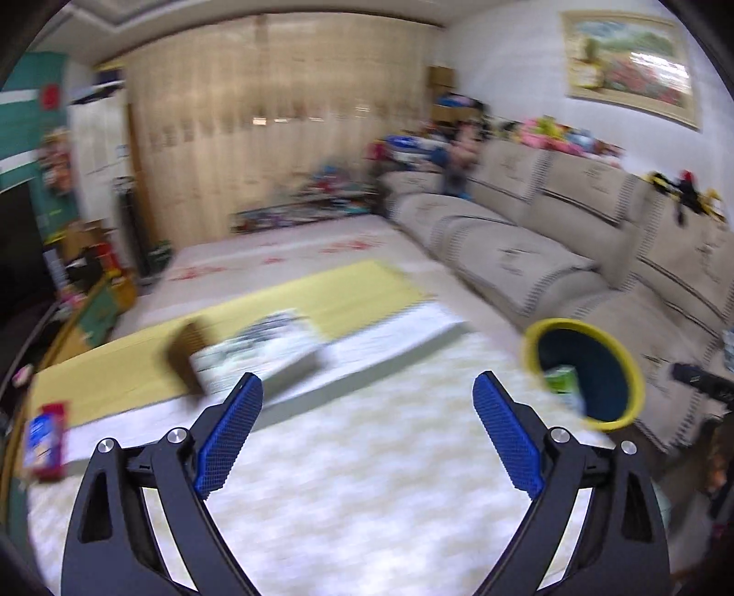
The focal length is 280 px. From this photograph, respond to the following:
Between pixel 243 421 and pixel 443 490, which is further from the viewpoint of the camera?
pixel 443 490

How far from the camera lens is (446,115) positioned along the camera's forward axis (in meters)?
2.02

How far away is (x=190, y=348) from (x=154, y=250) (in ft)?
8.10

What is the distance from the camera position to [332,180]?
8.387 feet

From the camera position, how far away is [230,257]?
6.023 feet

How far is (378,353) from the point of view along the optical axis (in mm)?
304

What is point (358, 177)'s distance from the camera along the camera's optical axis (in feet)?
8.69

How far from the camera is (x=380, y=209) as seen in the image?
2.35m

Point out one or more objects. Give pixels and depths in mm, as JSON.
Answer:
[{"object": "pale zigzag cloth", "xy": [367, 482], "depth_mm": 186}, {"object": "curtain", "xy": [275, 137], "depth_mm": 2239}, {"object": "yellow cloth", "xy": [321, 298], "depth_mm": 367}, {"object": "white box", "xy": [270, 353], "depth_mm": 260}, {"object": "brown box", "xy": [185, 355], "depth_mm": 234}]

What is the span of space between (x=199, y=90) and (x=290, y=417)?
2.84 meters

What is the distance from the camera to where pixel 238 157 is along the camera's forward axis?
221.7cm

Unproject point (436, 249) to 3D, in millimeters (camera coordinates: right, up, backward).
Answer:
(423, 315, -1605)

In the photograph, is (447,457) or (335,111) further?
(335,111)

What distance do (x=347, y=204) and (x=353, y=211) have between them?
0.315 ft

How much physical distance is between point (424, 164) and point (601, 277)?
159.4cm

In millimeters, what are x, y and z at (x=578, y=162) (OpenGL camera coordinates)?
(1242, 810, -1130)

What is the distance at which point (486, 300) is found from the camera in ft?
4.29
